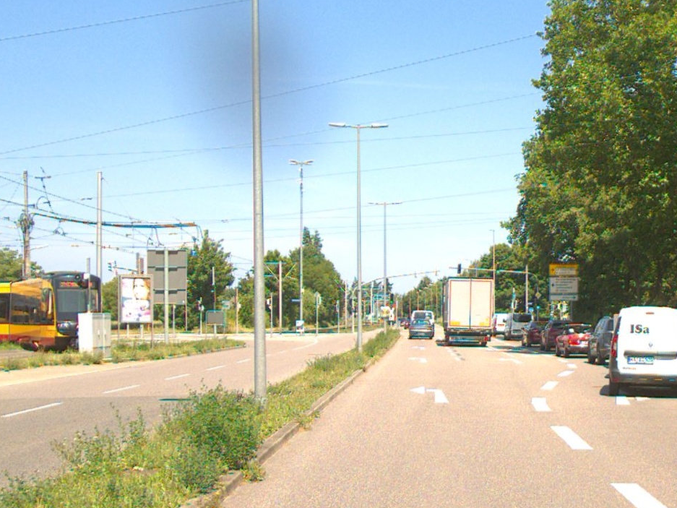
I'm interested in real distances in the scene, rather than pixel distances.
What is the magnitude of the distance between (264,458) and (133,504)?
3.63 m

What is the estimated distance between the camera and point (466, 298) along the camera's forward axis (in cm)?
6512

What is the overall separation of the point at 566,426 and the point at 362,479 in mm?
6619

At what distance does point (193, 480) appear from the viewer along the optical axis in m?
9.57

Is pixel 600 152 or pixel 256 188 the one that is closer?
pixel 256 188

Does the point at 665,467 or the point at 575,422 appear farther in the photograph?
the point at 575,422

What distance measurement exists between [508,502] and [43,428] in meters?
9.87

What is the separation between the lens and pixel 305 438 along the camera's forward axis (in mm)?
14949

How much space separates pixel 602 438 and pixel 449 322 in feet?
164

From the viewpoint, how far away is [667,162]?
5015 centimetres

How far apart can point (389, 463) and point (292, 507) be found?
2979 millimetres

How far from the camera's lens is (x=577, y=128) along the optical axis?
2042 inches

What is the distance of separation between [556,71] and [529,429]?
36.9 metres

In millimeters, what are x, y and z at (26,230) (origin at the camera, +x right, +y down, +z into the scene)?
(-20805, -1404, 81156)

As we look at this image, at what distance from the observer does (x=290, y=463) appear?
12455 millimetres

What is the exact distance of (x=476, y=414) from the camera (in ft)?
62.6

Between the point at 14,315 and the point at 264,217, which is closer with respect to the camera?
the point at 264,217

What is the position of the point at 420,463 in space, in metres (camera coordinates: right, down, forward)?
(0.88, 2.14, 12.44)

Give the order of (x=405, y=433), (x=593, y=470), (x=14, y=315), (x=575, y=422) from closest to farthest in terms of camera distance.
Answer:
(x=593, y=470) → (x=405, y=433) → (x=575, y=422) → (x=14, y=315)

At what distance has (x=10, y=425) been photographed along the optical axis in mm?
18320

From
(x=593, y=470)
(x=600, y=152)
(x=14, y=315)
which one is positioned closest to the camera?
(x=593, y=470)

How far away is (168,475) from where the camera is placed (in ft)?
32.8

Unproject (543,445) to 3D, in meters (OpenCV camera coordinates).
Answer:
(2.55, 2.28, 14.34)
